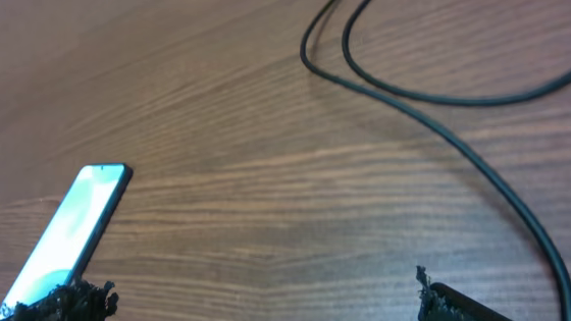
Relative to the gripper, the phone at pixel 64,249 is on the left.
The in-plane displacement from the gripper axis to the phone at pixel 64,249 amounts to 17.2 cm to the left and 10.2 cm down.
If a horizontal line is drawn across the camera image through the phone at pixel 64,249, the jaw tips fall below it.
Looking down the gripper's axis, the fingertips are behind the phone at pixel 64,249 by 15.8 cm.
